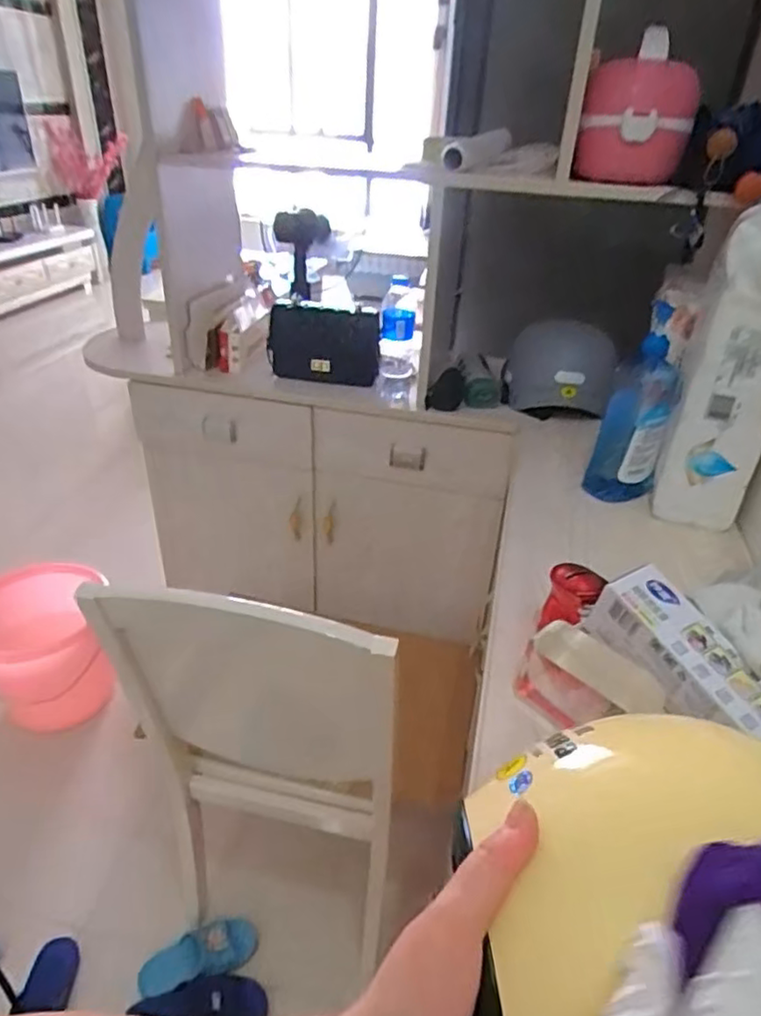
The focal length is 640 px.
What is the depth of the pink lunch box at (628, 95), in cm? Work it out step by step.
Opposite edges: (652, 24), (652, 186)
Actual size ≈ 23.8 cm
Size in pixels = 186 − 24 = 162 px
Depth = focal length × actual size / size in pixels = 640 × 23.8 / 162 = 94.0 cm
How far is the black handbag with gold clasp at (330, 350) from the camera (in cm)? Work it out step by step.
Opposite edges: (267, 345), (379, 345)
Actual size ≈ 22.7 cm
Size in pixels = 379 − 267 = 112 px
Depth = focal length × actual size / size in pixels = 640 × 22.7 / 112 = 129.7 cm
